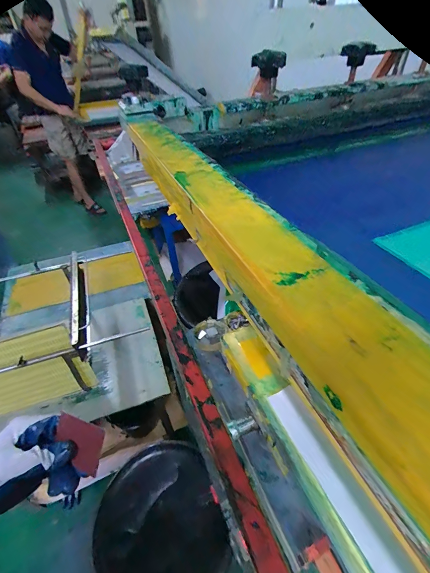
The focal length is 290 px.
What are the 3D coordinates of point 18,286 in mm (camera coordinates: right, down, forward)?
(-931, 1, 1380)

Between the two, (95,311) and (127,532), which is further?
(95,311)

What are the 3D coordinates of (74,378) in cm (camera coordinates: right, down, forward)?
(-44.1, 28.7, 91.4)

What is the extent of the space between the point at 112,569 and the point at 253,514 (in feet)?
2.528

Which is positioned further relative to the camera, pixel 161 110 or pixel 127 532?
pixel 127 532

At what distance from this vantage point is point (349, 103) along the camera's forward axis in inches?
18.76

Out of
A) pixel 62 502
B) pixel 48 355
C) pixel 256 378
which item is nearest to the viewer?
pixel 256 378

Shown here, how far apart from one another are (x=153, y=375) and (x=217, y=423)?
0.868m

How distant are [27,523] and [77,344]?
95.7 centimetres

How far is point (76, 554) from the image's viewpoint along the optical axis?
44.93 inches

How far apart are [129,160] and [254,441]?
510 millimetres

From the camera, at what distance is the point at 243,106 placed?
39.5 cm

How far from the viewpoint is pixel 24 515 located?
1.175 metres

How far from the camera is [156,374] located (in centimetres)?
96.4

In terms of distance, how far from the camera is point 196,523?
68.0 centimetres

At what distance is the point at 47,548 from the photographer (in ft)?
3.742

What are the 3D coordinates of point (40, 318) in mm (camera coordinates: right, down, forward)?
(-760, 139, 1271)

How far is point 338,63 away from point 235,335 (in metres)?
0.531

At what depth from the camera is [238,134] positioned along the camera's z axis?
398 mm

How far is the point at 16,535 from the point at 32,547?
0.077 m

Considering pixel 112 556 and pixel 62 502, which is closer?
pixel 112 556

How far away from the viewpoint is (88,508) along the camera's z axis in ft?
4.027

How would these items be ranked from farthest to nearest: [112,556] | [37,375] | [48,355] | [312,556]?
[37,375] → [48,355] → [112,556] → [312,556]
